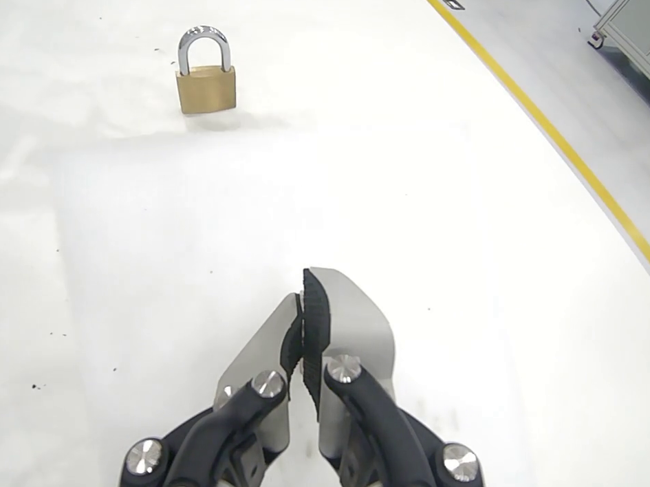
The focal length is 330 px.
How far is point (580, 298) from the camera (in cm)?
25.0
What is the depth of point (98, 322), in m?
0.188
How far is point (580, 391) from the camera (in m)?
0.216
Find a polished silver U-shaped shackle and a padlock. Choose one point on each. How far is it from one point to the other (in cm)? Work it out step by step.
Polished silver U-shaped shackle: at (206, 32), depth ~ 23.0 cm
Padlock: at (206, 90), depth ~ 25.3 cm
Offset across the image ~ 3.0 cm
Depth offset = 25.3 - 23.0 = 2.3 cm
Distance = sqrt(offset across the image**2 + depth offset**2) = sqrt(3.0**2 + 2.3**2) = 3.8 cm
